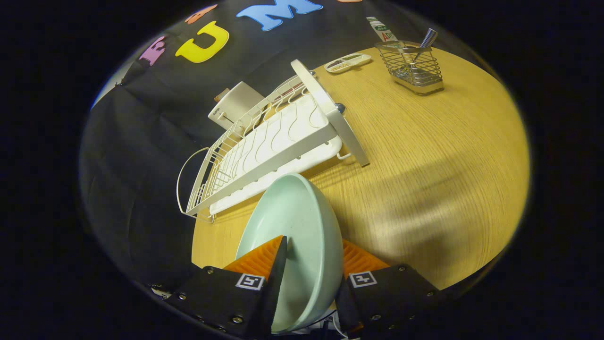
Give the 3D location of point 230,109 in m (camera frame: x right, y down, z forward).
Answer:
(-0.232, -0.235, 0.392)

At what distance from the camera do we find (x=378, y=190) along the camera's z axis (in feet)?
0.455

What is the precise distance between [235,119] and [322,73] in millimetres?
370

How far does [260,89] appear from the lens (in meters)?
0.658

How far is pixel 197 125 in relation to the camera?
764mm

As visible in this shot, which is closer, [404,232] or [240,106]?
[404,232]

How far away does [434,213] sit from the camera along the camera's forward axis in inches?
3.62

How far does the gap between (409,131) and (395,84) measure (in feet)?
0.520

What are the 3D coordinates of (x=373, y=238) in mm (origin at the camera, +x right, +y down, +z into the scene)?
(57, 62, 114)

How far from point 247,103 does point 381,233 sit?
50.7 cm

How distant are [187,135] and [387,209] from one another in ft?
3.875

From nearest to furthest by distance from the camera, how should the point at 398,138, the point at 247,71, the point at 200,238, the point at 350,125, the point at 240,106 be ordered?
1. the point at 398,138
2. the point at 350,125
3. the point at 200,238
4. the point at 240,106
5. the point at 247,71

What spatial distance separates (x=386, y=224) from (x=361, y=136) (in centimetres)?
13.3

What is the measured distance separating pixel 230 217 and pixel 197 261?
0.778ft

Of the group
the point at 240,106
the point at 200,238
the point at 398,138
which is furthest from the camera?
the point at 240,106

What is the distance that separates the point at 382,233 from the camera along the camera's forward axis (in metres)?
0.113

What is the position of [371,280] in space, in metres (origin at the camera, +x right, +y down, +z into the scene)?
(0.033, 0.061, 0.055)

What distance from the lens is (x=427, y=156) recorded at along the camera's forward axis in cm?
12.3

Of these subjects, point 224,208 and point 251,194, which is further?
point 224,208

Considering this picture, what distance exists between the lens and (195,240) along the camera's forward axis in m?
0.359

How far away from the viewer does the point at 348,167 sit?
0.177m

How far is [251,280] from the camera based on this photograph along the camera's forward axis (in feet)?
0.201
